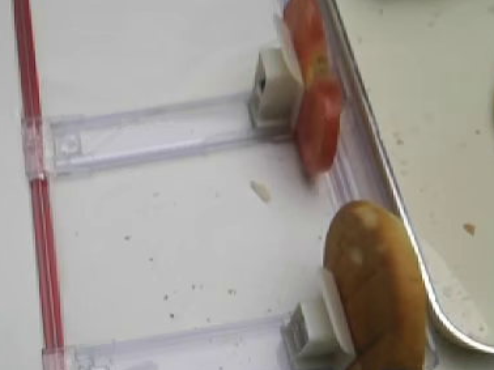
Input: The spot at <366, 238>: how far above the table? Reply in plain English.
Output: It's 0.082 m up.
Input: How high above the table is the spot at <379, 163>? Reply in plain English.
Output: Its height is 0.015 m.
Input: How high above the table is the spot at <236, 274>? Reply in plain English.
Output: Its height is 0.000 m.
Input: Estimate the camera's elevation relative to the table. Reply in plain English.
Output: The camera is at 0.316 m.
